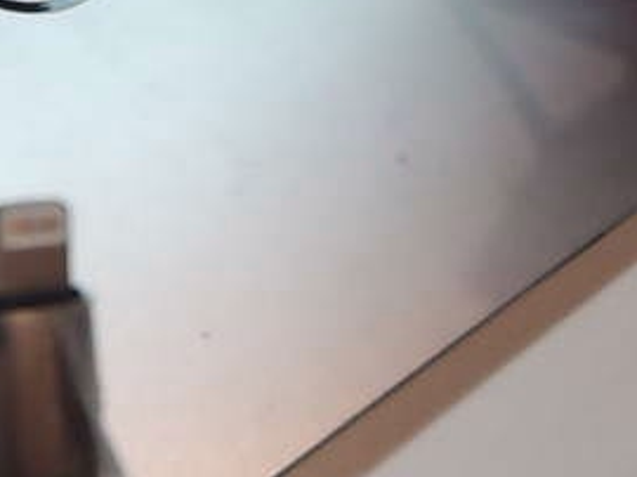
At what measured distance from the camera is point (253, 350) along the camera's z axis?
0.189 meters

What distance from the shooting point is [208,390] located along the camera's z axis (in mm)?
183

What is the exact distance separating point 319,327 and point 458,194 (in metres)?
0.044

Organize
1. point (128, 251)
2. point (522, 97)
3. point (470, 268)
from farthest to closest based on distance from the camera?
1. point (522, 97)
2. point (470, 268)
3. point (128, 251)

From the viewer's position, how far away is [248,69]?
21.2cm

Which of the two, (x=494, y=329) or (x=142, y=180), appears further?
(x=494, y=329)

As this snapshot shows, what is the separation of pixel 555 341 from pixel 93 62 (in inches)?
4.48

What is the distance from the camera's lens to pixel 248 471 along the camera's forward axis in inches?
7.10

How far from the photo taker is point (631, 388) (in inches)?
9.49

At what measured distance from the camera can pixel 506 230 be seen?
22.1cm

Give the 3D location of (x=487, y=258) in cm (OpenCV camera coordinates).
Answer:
(3.2, 0.4, 21.6)

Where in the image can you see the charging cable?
(34, 355)

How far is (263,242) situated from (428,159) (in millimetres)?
43

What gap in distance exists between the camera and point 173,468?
17.5 cm

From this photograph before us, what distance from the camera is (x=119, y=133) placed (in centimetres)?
19.5

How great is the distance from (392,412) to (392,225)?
0.037m

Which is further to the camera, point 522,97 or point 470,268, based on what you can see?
point 522,97

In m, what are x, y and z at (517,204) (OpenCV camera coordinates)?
(0.040, -0.007, 0.225)
